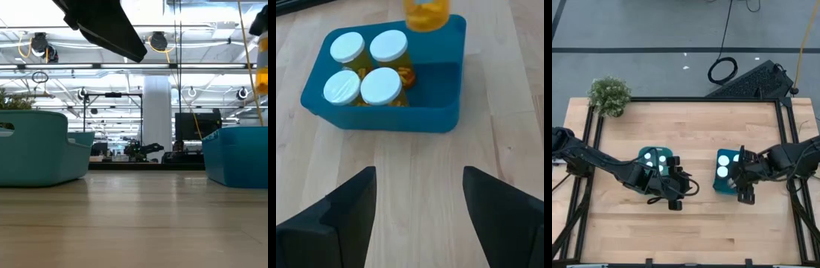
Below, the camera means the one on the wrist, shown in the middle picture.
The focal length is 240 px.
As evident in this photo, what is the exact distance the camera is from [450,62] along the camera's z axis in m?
0.33

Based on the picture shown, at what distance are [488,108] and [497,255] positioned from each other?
0.23m

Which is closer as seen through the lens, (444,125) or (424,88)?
(444,125)

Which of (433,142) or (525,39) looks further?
(525,39)

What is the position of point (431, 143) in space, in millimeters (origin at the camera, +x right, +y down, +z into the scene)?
(24, 11, 283)

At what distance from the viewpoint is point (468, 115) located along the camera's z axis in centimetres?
28.8

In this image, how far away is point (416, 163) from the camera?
0.907ft

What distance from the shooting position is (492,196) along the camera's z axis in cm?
8.0

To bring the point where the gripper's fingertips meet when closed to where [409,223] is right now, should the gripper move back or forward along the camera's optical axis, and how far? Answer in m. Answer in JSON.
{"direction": "forward", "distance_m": 0.139}

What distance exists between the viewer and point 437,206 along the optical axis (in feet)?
0.82

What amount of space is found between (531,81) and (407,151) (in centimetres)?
16.6

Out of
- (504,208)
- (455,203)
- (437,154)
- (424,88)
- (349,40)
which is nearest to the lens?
(504,208)

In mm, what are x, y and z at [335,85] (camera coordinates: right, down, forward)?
(-85, -55, 269)

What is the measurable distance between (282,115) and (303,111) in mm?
39

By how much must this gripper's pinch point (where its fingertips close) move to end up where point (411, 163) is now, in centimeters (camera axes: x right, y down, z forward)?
(-0.3, 1.4, 16.9)

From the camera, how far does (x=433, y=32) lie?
0.29m

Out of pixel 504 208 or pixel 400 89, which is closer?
pixel 504 208

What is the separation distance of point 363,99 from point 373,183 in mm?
175

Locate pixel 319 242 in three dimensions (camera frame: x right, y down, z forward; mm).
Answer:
(-19, 22, 49)

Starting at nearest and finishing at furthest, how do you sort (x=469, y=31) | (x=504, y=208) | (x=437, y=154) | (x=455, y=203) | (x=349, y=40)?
(x=504, y=208) → (x=455, y=203) → (x=437, y=154) → (x=349, y=40) → (x=469, y=31)

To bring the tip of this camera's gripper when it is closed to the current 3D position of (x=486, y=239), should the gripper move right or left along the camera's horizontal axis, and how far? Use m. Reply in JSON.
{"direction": "right", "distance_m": 0.022}

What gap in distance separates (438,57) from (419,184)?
0.17m

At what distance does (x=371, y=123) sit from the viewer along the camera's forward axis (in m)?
0.28

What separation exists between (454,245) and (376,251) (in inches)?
3.17

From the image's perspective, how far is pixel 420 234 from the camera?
242 mm

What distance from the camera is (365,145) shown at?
1.002 ft

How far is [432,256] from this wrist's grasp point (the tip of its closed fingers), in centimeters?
15.6
